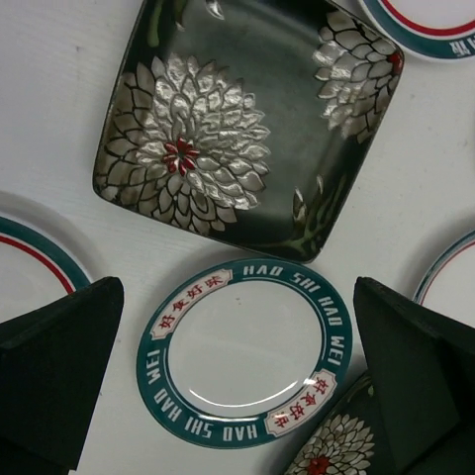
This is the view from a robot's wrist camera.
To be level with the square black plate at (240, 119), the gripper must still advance 18cm.
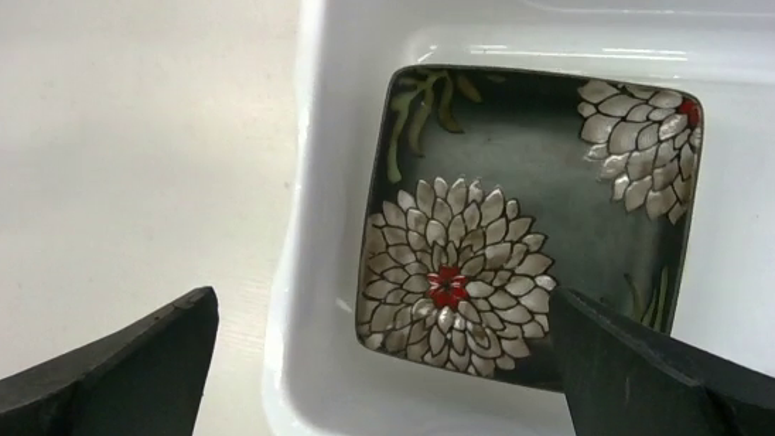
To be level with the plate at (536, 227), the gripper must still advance 15cm.
